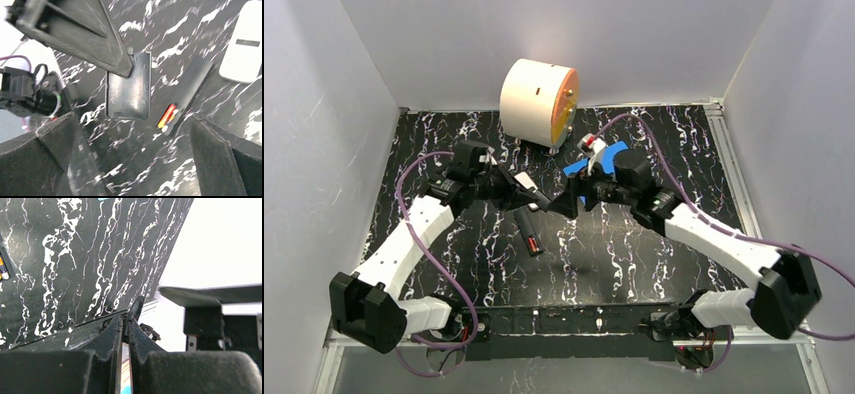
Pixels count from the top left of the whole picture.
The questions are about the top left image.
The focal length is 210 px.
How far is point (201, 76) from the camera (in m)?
0.363
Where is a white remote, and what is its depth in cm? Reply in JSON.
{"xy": [249, 40], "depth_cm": 32.8}
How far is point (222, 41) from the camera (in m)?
0.367
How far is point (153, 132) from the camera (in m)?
0.376
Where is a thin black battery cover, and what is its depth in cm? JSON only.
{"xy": [127, 88], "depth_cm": 17.3}
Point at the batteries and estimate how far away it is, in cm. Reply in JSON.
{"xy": [167, 115], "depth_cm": 36.0}
